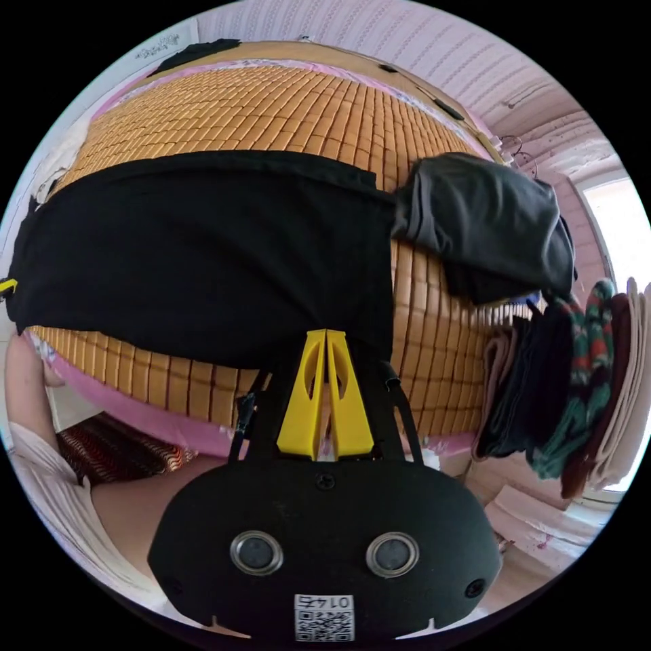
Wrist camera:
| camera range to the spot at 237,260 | 152 mm. |
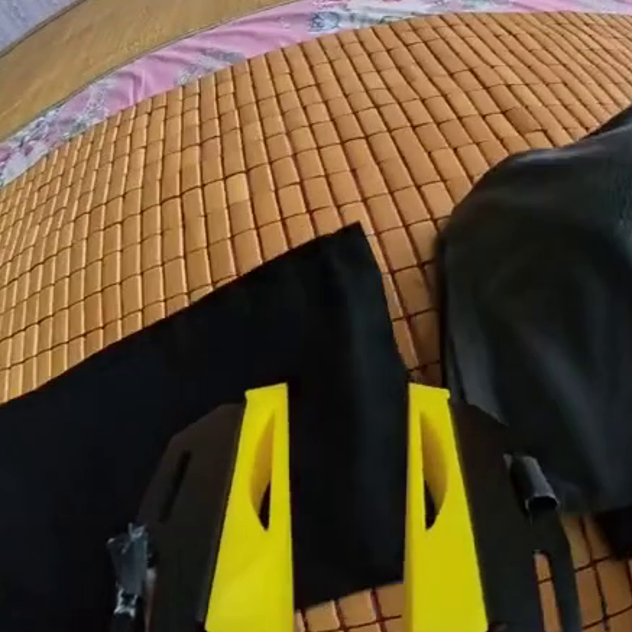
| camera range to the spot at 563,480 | 175 mm. |
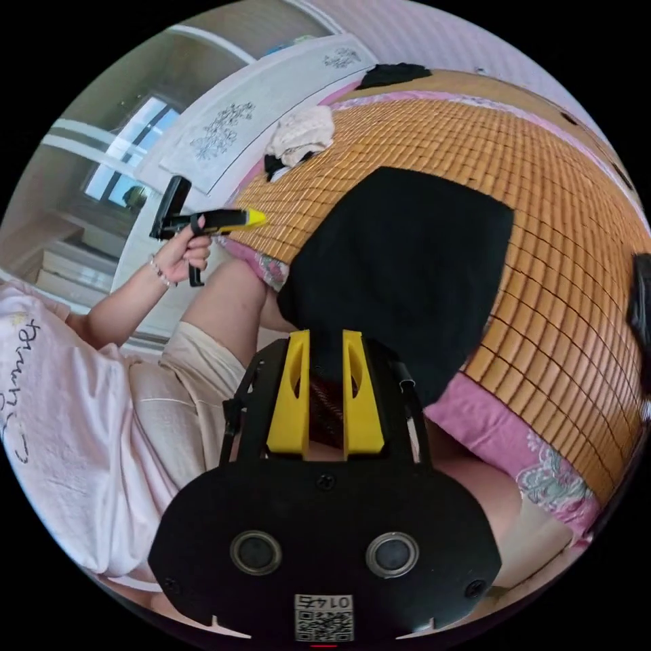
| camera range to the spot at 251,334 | 452 mm. |
